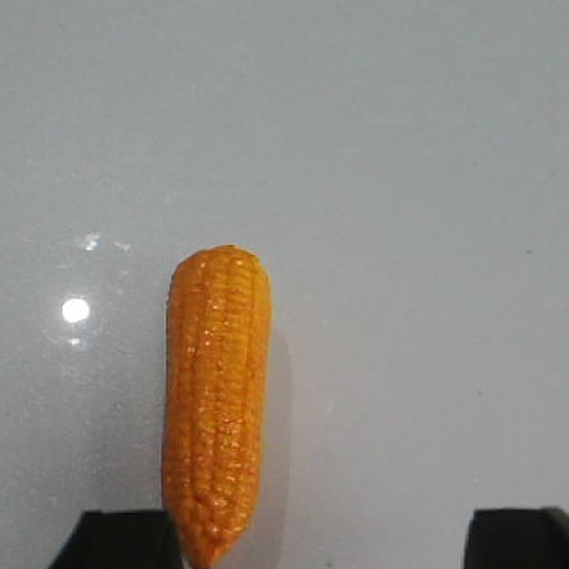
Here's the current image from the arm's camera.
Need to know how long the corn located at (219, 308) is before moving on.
About 13.3 cm.

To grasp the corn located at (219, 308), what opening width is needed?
Around 3.8 cm across.

